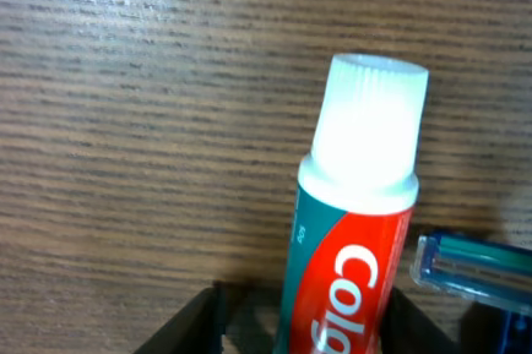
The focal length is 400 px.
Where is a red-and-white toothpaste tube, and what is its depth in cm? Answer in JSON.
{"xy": [357, 178], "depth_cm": 6.7}
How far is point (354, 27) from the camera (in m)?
0.08
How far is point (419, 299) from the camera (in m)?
0.10
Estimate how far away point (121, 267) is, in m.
0.10
